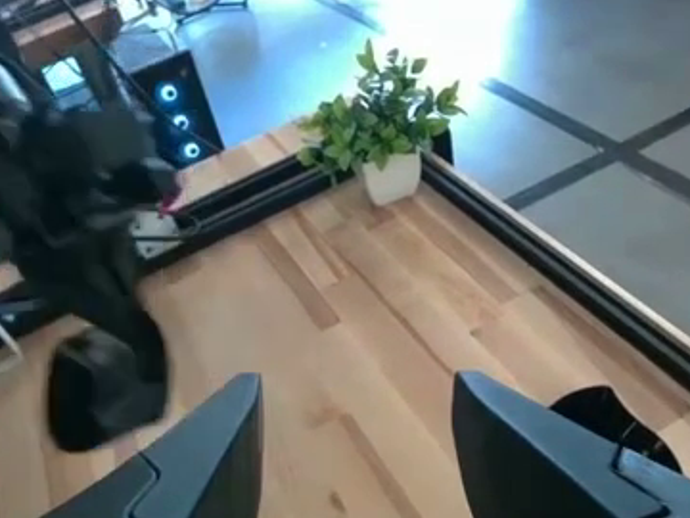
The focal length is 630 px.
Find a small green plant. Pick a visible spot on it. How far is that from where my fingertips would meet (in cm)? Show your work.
Where the fingertips would meet: at (373, 404), depth ~ 10.9 cm
Small green plant: at (368, 127), depth ~ 63.3 cm
Ahead = object depth - fingertip depth = 63.3 - 10.9 = 52.4 cm
Right of the fingertips ~ 4.6 cm
Down from the fingertips ~ -19.2 cm
Total distance = sqrt(ahead**2 + right**2 + down**2) = sqrt(52.4**2 + 4.6**2 + (-19.2)**2) = 56.0 cm
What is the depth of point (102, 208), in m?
0.369
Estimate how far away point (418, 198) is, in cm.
71.7
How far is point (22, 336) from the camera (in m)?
0.699
